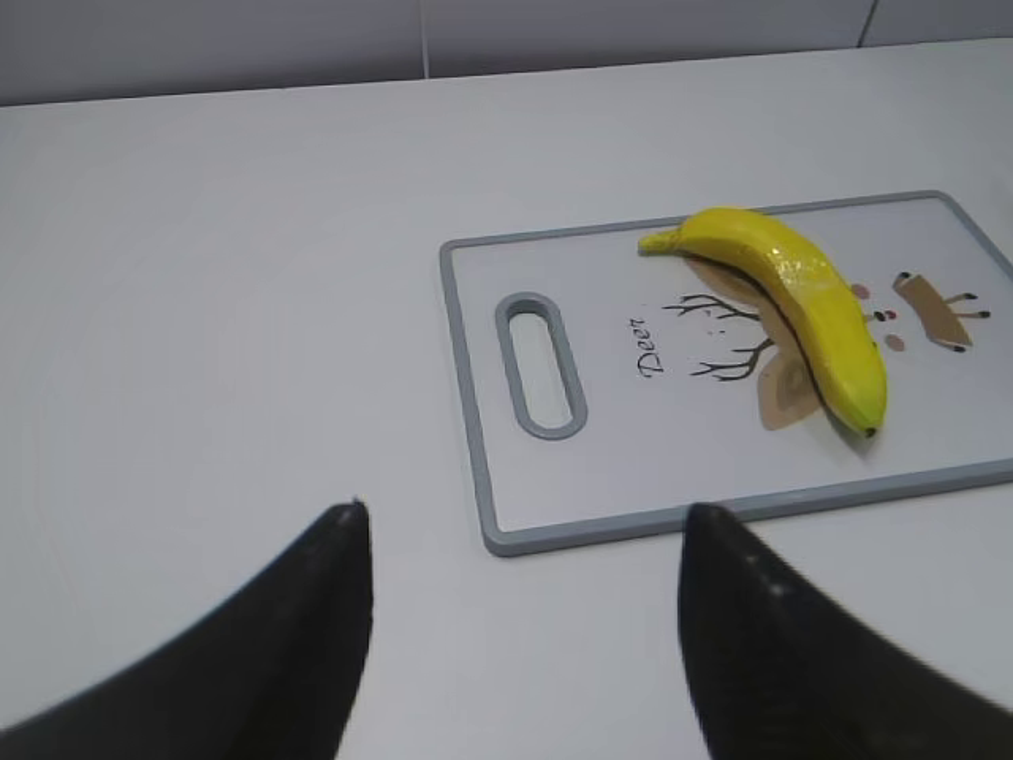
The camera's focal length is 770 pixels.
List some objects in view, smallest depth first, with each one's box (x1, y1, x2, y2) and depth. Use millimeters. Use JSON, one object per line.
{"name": "yellow banana", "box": [639, 207, 886, 435], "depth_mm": 425}
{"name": "white cutting board", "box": [442, 193, 1013, 556], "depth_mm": 432}

